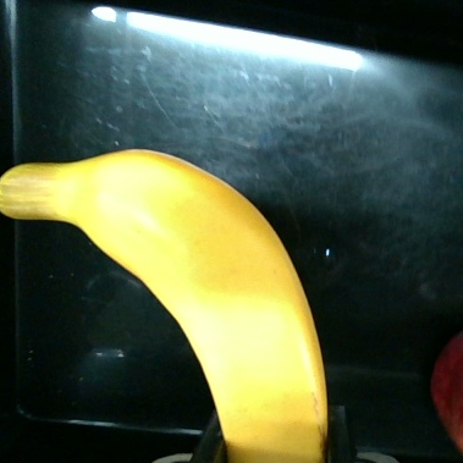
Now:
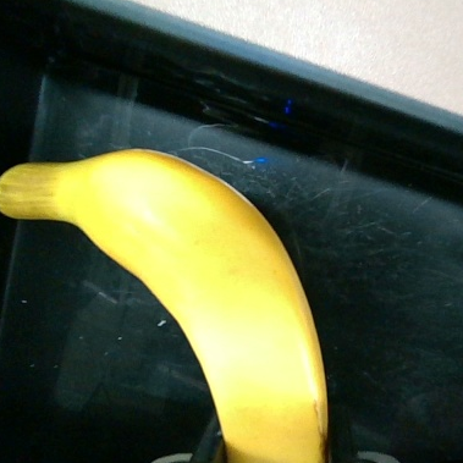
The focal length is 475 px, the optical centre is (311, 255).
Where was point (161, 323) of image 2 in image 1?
hidden
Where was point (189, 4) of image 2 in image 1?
out of view
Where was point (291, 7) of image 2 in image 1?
out of view
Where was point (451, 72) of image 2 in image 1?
out of view
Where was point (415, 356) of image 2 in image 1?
[408, 221]
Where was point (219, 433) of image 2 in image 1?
on the gripper
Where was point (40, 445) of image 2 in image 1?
[71, 355]
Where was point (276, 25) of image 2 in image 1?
out of view
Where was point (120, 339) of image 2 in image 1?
hidden
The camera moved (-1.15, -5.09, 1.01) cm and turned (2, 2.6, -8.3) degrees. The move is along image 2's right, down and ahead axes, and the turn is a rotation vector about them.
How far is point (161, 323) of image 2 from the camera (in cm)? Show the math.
In image 1: hidden, so can't triangulate
Depth ≈ 21.7 cm
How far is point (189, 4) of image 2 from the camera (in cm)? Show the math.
In image 1: out of view, so can't triangulate
Depth ≈ 18.6 cm
